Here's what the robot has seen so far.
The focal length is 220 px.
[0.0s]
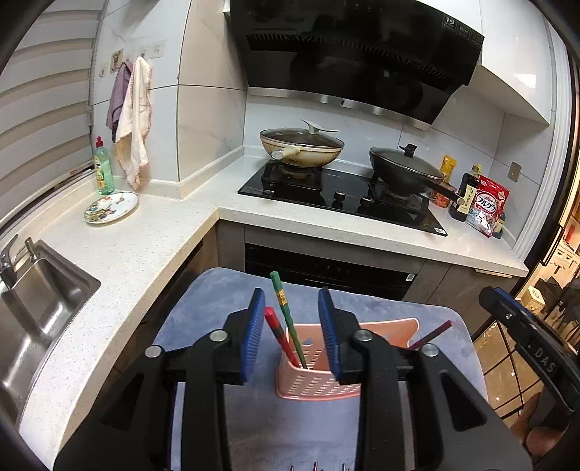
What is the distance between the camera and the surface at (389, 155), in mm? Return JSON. {"answer_mm": 725}
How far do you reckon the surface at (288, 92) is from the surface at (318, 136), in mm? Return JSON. {"answer_mm": 334}
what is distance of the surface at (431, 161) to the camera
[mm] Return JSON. {"answer_mm": 983}
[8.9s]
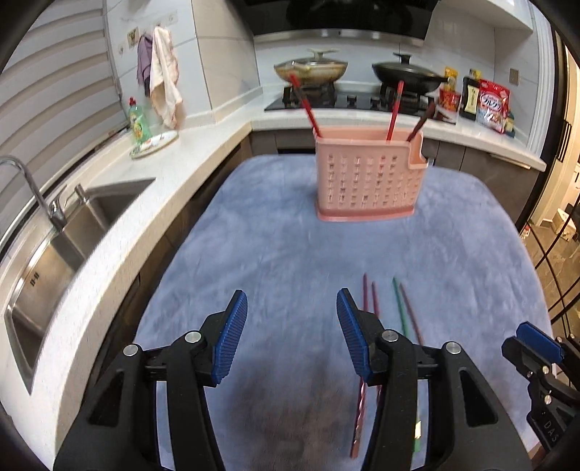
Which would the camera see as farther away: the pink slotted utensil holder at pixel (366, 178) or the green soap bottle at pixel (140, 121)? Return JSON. {"answer": "green soap bottle"}
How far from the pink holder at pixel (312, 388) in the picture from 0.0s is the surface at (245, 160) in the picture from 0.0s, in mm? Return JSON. {"answer_mm": 1024}
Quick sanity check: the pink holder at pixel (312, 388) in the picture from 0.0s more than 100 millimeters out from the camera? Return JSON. {"answer": true}
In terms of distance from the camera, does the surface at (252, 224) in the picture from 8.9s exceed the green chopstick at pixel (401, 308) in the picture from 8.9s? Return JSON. {"answer": true}
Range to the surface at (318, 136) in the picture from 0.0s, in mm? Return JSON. {"answer_mm": 764}
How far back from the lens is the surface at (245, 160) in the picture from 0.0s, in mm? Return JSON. {"answer_mm": 1053}
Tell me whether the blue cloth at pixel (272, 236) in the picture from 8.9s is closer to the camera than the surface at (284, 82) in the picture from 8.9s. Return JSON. {"answer": true}
